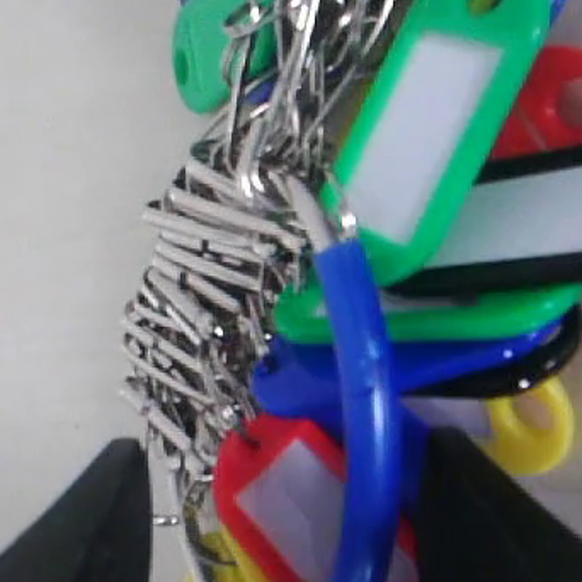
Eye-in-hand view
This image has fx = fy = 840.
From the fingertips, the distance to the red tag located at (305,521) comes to 5 millimetres.
